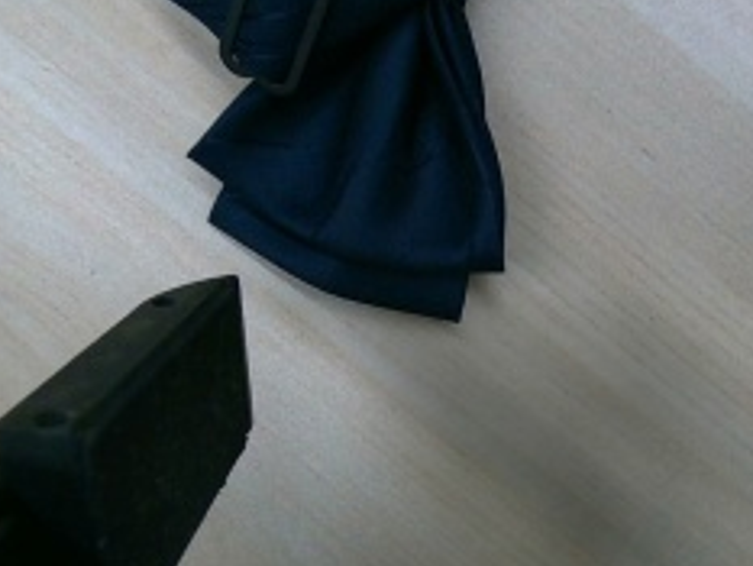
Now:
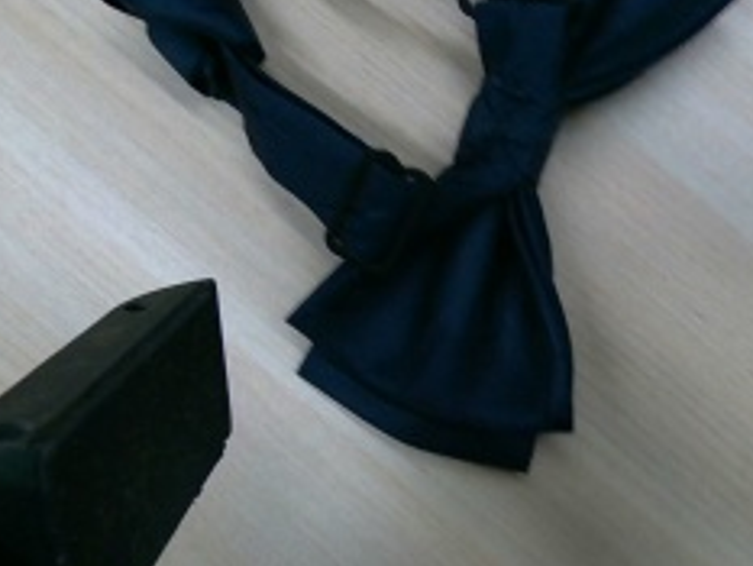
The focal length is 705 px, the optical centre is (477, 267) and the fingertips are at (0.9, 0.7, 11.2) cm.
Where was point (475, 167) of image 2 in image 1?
out of view
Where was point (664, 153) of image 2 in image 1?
out of view
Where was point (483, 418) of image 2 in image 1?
[406, 259]
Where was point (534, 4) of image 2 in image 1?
out of view
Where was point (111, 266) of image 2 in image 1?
[1, 110]
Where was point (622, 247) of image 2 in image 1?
[562, 78]
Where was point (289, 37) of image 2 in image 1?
out of view
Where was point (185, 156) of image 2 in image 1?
out of view
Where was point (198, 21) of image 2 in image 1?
out of view
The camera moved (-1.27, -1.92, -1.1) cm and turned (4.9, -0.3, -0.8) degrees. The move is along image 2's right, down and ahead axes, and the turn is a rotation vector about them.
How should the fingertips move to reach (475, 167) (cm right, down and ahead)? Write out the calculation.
Same point in image 1: out of view, so can't triangulate
Depth ≈ 14.0 cm
Right of the camera = (x − centre x) × depth ÷ focal length = (475 − 477) × 14.0 ÷ 705 = 0.0 cm
Down from the camera = (y − centre y) × depth ÷ focal length = (167 − 267) × 14.0 ÷ 705 = -2.0 cm
Offset = (right, down, depth) − fingertips = (0.0, -2.0, 14.0) − (0.9, 0.7, 11.2) = (-0.9, -2.7, 2.8) cm
Between the fingers? no
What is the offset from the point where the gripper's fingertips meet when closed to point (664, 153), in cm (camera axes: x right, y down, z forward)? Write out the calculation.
Same point in image 1: out of view, so can't triangulate
Depth ≈ 14.3 cm
Right of the camera = (x − centre x) × depth ÷ focal length = (664 − 477) × 14.3 ÷ 705 = 3.8 cm
Down from the camera = (y − centre y) × depth ÷ focal length = (153 − 267) × 14.3 ÷ 705 = -2.3 cm
Offset = (right, down, depth) − fingertips = (3.8, -2.3, 14.3) − (0.9, 0.7, 11.2) = (2.9, -3.0, 3.1) cm
Between the fingers? no
